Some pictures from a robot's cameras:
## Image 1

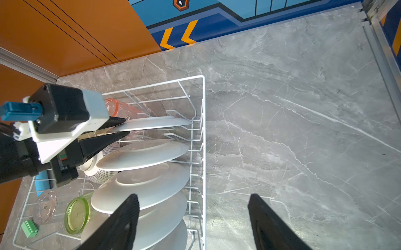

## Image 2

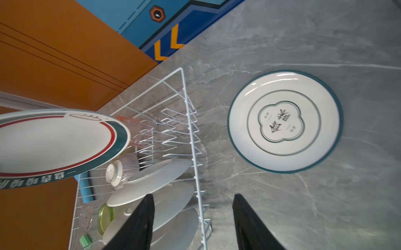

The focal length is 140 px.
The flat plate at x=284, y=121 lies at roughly 25.9cm from the camera.
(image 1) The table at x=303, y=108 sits 30.4cm from the camera.
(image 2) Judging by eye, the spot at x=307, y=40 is 27.4cm from the camera.
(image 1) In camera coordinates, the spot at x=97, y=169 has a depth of 34.6cm.
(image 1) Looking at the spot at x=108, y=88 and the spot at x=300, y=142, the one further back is the spot at x=108, y=88.
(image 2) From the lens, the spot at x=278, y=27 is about 31.2cm away.
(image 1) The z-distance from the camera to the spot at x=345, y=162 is 25.8cm.
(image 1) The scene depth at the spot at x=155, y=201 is 20.8cm.
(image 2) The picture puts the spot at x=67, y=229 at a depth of 65.9cm.
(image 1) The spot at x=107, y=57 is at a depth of 57.1cm.
